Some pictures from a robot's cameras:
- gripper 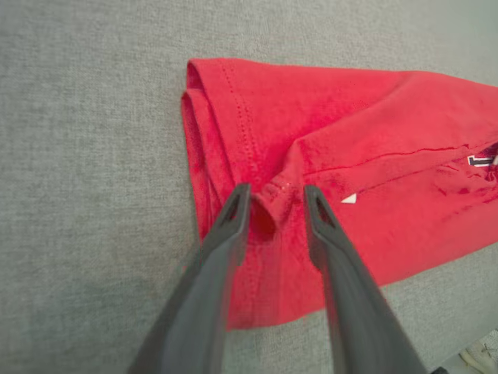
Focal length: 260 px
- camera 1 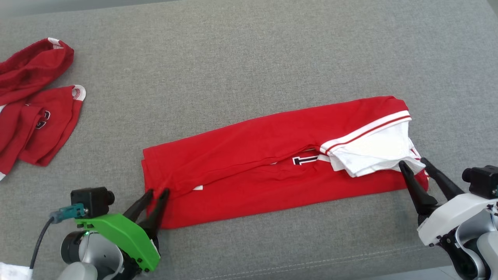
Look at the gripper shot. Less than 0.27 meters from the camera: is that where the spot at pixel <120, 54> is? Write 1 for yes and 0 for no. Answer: 1
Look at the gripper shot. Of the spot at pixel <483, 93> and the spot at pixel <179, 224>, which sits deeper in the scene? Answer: Probably the spot at pixel <483, 93>.
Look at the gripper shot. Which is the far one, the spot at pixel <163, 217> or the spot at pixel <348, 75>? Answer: The spot at pixel <348, 75> is farther.
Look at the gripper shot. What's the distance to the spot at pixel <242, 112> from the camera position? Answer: It's roughly 0.133 meters from the lens.
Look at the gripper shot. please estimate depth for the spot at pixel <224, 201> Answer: The depth is 0.118 meters.
